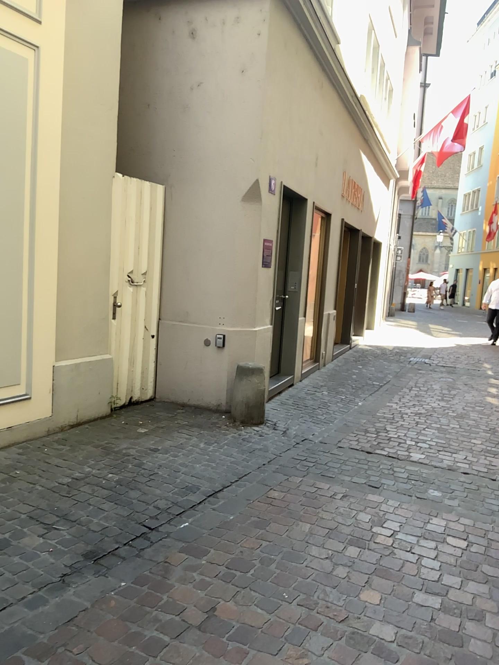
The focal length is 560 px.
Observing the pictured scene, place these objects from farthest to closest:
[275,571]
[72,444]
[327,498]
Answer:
1. [72,444]
2. [327,498]
3. [275,571]

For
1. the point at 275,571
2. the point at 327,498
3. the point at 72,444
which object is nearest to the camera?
the point at 275,571

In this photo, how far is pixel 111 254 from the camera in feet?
16.3

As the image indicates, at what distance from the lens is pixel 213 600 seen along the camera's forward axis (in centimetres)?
237

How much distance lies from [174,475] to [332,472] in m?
1.15

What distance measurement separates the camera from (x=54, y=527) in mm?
2926

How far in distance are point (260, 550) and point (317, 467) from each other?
1.41 metres

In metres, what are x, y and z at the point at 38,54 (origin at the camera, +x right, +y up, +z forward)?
(-1.49, 1.95, 3.92)

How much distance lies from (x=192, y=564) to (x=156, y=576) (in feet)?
0.66

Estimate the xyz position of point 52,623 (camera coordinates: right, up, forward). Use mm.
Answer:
(-773, -1141, 2166)

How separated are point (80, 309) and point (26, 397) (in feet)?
2.87

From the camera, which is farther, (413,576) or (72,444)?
(72,444)

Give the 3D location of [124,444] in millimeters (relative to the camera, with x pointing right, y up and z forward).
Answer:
(-969, -876, 4285)

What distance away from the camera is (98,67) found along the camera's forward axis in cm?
453

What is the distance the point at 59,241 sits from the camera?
171 inches

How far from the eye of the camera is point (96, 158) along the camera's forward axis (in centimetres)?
462

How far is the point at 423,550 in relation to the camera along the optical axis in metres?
2.94

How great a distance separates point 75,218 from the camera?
447cm

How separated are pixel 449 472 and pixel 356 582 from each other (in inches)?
74.6

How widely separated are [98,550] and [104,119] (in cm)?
347

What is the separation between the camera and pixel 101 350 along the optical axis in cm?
491

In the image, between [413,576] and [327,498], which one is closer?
[413,576]

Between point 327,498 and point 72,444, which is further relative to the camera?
point 72,444
